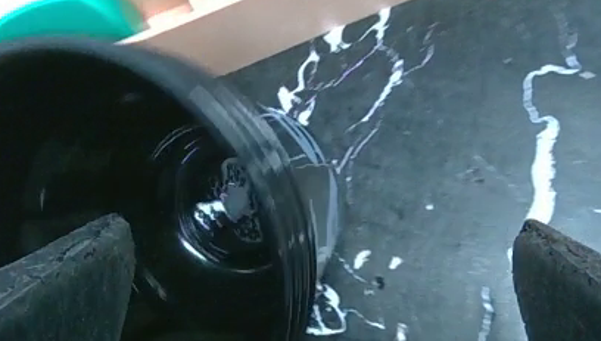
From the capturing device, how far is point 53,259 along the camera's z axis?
4.64 inches

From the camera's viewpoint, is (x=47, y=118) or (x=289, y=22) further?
(x=289, y=22)

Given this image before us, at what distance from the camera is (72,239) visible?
131 millimetres

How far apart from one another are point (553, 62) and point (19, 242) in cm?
18.2

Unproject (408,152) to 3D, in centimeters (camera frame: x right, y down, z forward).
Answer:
(3.9, -0.6, 22.7)

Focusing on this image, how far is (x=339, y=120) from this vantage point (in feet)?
0.776

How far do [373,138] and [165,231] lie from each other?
80mm

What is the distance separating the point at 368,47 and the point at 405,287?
0.298ft

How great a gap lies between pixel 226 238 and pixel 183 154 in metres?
0.030

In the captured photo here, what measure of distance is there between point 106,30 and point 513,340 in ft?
0.551

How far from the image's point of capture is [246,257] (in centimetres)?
20.7

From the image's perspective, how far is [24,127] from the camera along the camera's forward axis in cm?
16.3

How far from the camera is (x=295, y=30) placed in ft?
0.786

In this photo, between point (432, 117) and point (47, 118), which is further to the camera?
point (432, 117)

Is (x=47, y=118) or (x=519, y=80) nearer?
(x=47, y=118)

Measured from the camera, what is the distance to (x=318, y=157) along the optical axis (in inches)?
9.19

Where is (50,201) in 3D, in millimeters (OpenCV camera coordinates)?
(-69, 8, 179)

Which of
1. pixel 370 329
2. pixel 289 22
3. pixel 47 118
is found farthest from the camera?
pixel 289 22

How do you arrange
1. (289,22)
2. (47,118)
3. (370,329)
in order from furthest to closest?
(289,22) → (370,329) → (47,118)

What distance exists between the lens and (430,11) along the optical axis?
24.1 cm

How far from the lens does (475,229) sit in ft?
0.700

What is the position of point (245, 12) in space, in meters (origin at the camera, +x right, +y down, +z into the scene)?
(-0.019, -0.054, 0.220)
